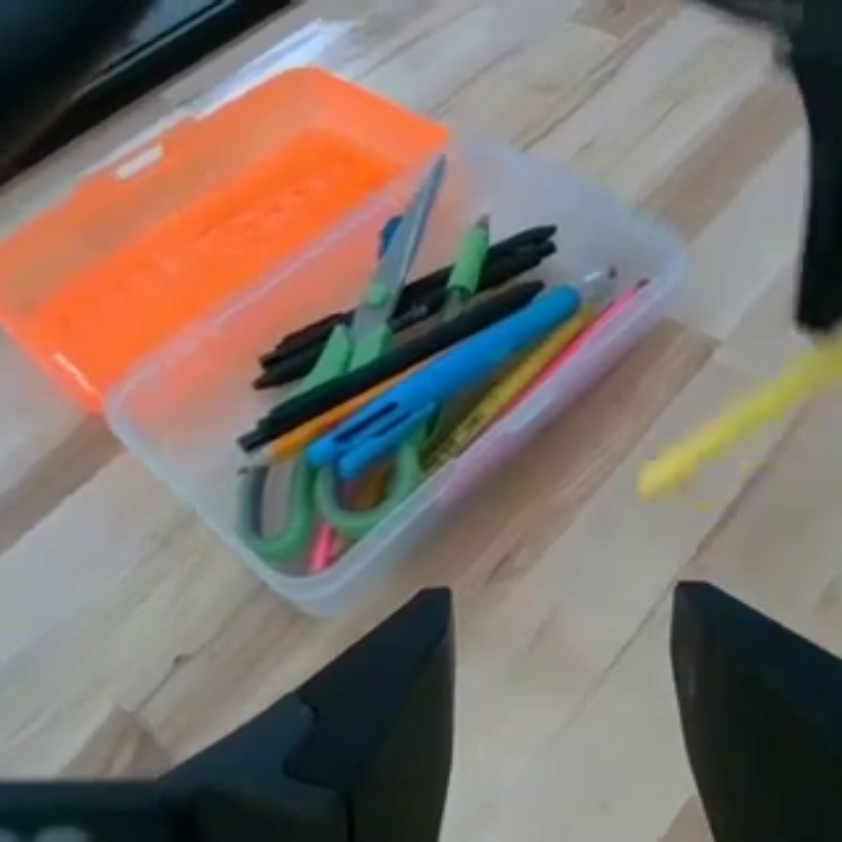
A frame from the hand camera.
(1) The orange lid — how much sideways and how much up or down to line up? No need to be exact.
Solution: 18 cm to the left and 3 cm up, roughly.
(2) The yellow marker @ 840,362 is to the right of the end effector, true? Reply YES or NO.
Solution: YES
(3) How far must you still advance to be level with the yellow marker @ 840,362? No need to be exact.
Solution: Approx. 25 cm.
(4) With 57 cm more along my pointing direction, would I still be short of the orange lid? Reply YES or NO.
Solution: NO
